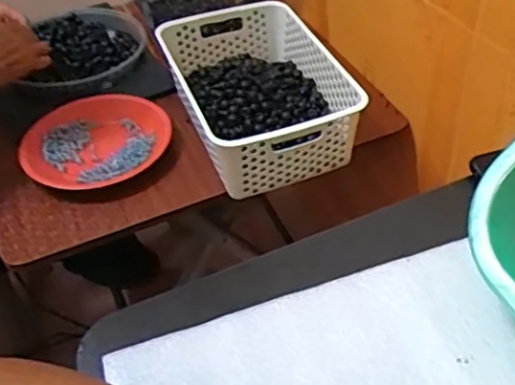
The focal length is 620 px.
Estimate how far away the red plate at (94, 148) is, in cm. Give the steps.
Opposite edges: (17, 156), (171, 125)
Physical span ≈ 21.9 cm
Span in the image = √((171 - 17)² + (156 - 125)²) = 157 px
Depth = focal length × physical span / span in the image = 620 × 21.9 / 157 = 86.5 cm
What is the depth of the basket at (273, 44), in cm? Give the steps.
Opposite edges: (238, 5), (306, 179)
Physical span ≈ 26.3 cm
Span in the image = √((306 - 238)² + (179 - 5)²) = 187 px
Depth = focal length × physical span / span in the image = 620 × 26.3 / 187 = 87.2 cm
